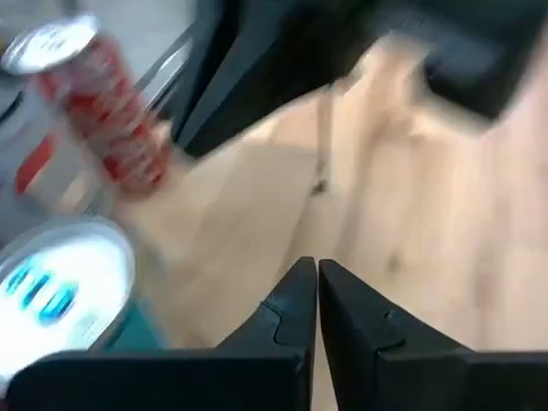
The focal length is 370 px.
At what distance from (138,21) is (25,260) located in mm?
2693

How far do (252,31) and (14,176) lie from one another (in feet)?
0.337

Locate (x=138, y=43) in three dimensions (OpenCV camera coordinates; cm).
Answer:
(-80.9, -96.7, 223.1)

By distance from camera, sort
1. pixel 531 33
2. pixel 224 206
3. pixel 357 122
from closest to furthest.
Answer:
pixel 531 33
pixel 224 206
pixel 357 122

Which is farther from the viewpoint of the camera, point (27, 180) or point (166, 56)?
point (166, 56)

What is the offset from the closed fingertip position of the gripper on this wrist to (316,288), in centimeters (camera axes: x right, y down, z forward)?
(-0.3, -0.1, -2.5)

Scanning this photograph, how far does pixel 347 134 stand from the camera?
0.390m

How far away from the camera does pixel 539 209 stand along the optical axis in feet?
1.013

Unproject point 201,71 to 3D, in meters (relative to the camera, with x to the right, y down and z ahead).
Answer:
(-0.028, -0.052, 0.145)

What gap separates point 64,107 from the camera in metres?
0.227

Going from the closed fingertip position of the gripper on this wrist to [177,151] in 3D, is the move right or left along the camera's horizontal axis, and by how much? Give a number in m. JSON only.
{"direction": "left", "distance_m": 0.052}

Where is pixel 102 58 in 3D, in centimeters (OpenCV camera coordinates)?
(-10.5, -9.0, 22.8)

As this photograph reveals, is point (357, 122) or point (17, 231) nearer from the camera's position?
point (17, 231)

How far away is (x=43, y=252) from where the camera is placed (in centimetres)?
12.3

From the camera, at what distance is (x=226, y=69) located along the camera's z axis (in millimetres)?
138

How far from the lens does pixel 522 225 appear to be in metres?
0.302

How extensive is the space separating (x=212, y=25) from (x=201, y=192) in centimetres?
17.6

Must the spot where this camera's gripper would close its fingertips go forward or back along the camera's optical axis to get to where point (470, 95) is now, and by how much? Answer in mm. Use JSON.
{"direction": "forward", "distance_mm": 25}

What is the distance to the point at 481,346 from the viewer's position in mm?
251

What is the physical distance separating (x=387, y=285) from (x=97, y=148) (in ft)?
0.768

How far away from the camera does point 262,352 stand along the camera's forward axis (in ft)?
0.114

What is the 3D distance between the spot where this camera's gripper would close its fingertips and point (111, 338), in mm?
65

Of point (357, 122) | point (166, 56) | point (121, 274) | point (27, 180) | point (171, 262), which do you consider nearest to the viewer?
point (121, 274)

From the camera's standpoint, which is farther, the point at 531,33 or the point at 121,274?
the point at 121,274

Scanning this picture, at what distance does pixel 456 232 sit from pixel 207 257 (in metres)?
0.205

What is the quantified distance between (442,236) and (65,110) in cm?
29.1

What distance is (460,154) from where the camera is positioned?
356 millimetres
